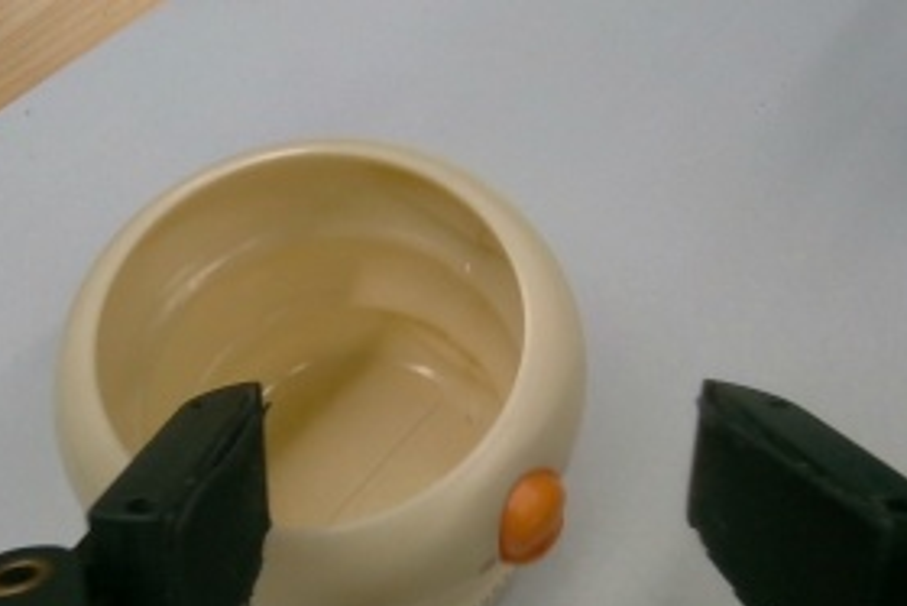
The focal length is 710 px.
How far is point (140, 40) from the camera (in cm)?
30.7
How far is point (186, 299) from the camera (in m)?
0.15
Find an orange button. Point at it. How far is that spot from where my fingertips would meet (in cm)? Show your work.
Where the fingertips would meet: pixel (465, 436), depth ≈ 11.4 cm
Orange button: pixel (532, 516), depth ≈ 11.8 cm
Ahead = object depth - fingertip depth = 11.8 - 11.4 = 0.4 cm
Right of the fingertips ≈ 1.2 cm
Down from the fingertips ≈ 1.4 cm
Straight-line distance = sqrt(ahead^2 + right^2 + down^2) = sqrt(0.4^2 + 1.2^2 + 1.4^2) = 1.9 cm
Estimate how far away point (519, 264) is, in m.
0.13
